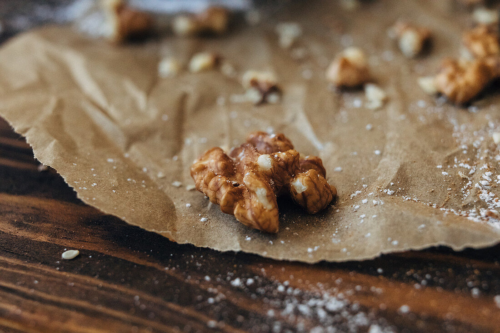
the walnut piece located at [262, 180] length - 3.0 centimetres
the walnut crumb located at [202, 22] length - 1.9 centimetres
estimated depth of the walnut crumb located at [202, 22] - 17.4 centimetres
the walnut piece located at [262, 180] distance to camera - 11.3 centimetres
